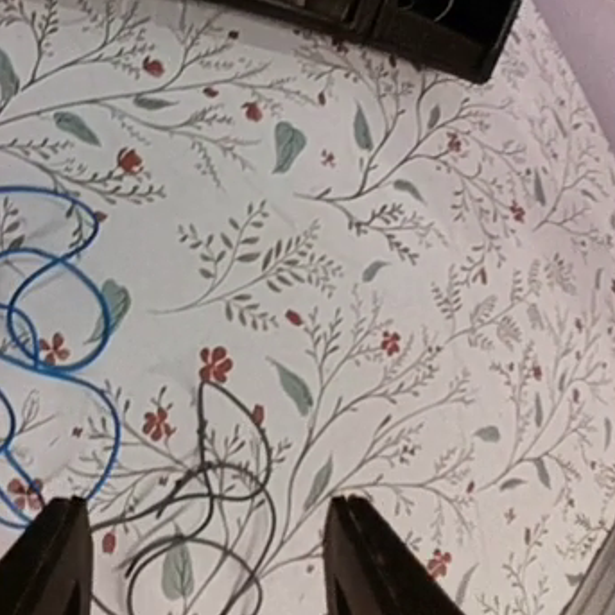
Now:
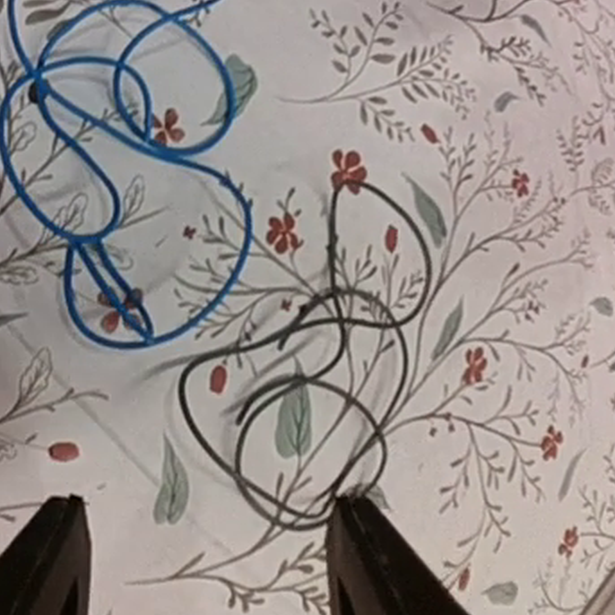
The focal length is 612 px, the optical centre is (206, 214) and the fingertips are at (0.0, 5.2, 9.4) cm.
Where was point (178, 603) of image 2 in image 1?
out of view
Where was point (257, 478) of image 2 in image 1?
out of view
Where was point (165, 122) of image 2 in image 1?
[53, 345]
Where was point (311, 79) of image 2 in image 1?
[179, 290]
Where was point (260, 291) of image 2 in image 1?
[139, 472]
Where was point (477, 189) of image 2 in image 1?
[344, 357]
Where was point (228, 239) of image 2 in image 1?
[110, 434]
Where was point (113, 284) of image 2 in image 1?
[18, 476]
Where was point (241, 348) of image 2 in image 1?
[126, 519]
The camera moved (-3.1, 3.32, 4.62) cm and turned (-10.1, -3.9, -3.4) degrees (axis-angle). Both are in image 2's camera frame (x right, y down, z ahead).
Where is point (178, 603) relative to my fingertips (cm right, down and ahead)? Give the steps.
In image 1: out of view, so can't triangulate
Estimated depth ≈ 15.7 cm
Right of the camera ≈ -0.8 cm
Down from the camera ≈ 11.6 cm
From the fingertips = (right, down, depth) - fingertips = (-0.8, 11.6, 15.7) - (0.0, 5.2, 9.4) = (-0.8, 6.4, 6.3) cm
Would closing now pinch that exact spot? no
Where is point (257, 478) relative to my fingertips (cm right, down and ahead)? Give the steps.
In image 1: out of view, so can't triangulate
Estimated depth ≈ 17.5 cm
Right of the camera ≈ 1.6 cm
Down from the camera ≈ 8.1 cm
From the fingertips = (right, down, depth) - fingertips = (1.6, 8.1, 17.5) - (0.0, 5.2, 9.4) = (1.6, 2.9, 8.1) cm
Would closing now pinch that exact spot? no
